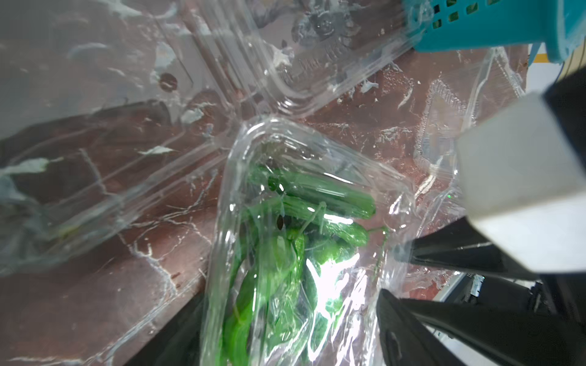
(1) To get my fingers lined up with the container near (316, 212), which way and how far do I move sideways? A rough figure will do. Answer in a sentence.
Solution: The horizontal offset in the image from the tool tip to the container near (316, 212) is 18 millimetres right.
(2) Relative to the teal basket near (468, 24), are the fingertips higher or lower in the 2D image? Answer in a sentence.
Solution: In the 2D image, the fingertips appear lower than the teal basket near (468, 24).
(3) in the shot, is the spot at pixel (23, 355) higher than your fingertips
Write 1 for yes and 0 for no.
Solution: 0.
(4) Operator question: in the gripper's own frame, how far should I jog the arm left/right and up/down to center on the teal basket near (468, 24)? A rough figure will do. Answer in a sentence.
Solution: The in-plane displacement from the gripper axis to the teal basket near (468, 24) amounts to 143 millimetres right and 120 millimetres up.
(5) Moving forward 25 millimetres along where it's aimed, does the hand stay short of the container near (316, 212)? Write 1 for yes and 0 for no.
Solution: 1
